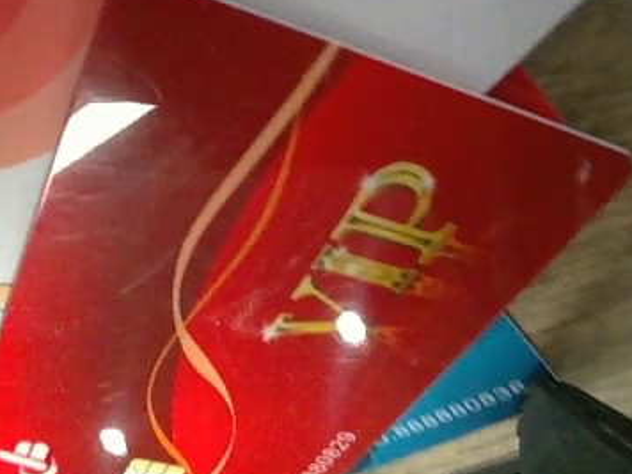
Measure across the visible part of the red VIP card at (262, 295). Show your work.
Actual span ≈ 5.4 cm
Opposite edges: (37, 218), (452, 361)
Span in the image = √((452 - 37)² + (361 - 218)²) = 439 px
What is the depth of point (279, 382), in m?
0.09
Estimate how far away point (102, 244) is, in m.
0.08
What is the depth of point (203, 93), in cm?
6.4
